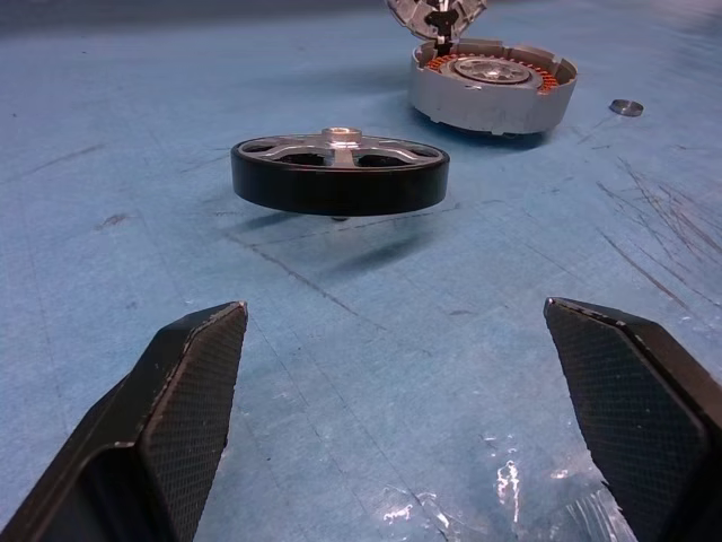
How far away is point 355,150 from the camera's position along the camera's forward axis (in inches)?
6.74

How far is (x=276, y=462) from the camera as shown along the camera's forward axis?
112mm

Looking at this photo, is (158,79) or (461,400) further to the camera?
(158,79)

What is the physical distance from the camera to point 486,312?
156 millimetres

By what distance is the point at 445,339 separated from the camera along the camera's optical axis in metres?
0.146

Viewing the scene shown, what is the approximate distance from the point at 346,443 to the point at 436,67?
0.244m

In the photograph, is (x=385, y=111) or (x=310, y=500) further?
(x=385, y=111)

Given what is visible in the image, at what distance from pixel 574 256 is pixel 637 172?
0.356 feet

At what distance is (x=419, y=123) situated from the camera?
0.285 metres

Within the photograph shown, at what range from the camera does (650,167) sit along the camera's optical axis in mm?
254

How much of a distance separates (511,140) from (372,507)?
0.232m

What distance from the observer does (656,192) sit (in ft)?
0.762

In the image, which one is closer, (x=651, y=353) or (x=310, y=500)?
(x=651, y=353)

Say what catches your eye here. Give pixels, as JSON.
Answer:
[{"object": "lid", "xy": [438, 15]}]

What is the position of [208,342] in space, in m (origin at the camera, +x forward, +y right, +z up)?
(0.083, -0.028, -0.013)

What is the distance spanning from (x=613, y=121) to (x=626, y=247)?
16.2 centimetres

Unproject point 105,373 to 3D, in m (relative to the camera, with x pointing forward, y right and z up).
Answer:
(0.130, -0.075, -0.029)

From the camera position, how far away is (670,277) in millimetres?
179
